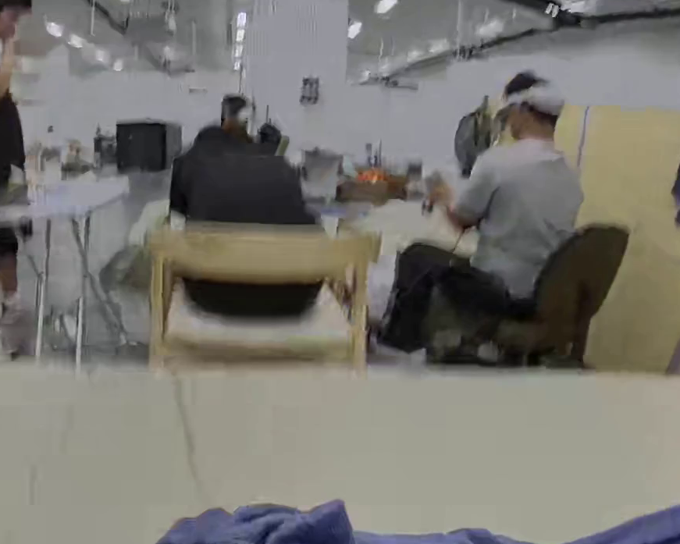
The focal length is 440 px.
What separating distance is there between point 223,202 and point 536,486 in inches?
36.66

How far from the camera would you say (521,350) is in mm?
1501

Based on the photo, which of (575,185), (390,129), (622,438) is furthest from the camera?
(390,129)

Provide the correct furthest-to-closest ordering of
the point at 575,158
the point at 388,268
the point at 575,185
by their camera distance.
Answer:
the point at 575,158
the point at 388,268
the point at 575,185

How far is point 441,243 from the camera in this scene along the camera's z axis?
5.730 ft

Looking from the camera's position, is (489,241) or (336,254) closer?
(336,254)

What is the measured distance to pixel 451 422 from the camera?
2.284 ft

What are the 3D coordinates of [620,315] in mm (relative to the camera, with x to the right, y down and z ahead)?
(1343, 142, 1883)

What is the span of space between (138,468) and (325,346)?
2.051 feet

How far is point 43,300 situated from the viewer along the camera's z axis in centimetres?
133.9

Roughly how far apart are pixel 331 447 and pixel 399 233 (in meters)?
1.592

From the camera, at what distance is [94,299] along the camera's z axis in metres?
1.536

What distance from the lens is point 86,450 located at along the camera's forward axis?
48.8 centimetres

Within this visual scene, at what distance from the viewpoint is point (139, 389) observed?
0.653 m

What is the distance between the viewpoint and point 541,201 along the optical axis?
55.33 inches

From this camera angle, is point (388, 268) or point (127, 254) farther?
point (388, 268)

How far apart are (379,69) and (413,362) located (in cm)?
640.1

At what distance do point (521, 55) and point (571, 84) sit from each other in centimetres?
107.8

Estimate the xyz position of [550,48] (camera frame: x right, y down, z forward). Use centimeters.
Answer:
(413.6, -435.3, 749.1)

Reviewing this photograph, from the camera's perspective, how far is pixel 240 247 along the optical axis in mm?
829

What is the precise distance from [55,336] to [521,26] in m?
8.656

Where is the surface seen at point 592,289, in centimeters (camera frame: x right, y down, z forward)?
(85.3, 2.2, 136.9)

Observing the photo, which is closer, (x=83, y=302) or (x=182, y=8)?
(x=83, y=302)
